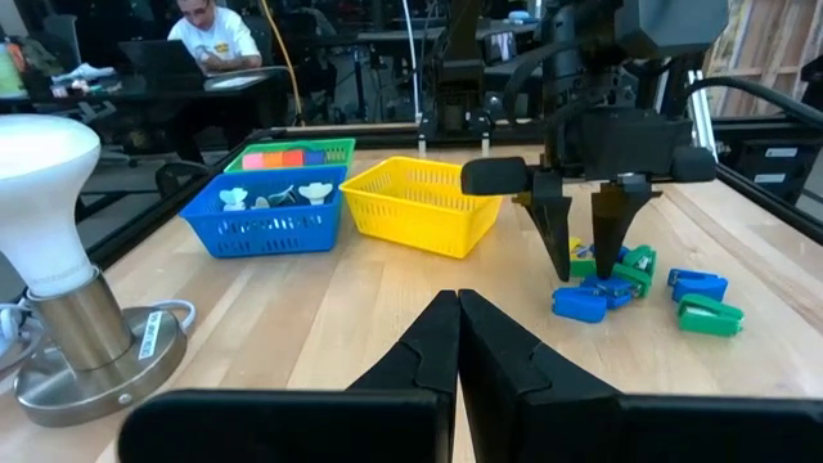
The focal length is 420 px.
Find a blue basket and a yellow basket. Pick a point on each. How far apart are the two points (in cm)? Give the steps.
Blue basket: at (287, 229), depth ≈ 40.9 cm
Yellow basket: at (409, 206), depth ≈ 39.6 cm
Difference in the image plane ≈ 12.2 cm
Depth difference = 40.9 - 39.6 = 1.3 cm
Total distance = √(difference in the image plane² + depth difference²) = √(12.2² + 1.3²) = 12.3 cm
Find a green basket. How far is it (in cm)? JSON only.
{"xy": [338, 148], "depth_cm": 58.5}
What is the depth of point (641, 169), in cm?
28.6
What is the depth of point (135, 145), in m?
3.297
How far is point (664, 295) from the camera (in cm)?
33.8
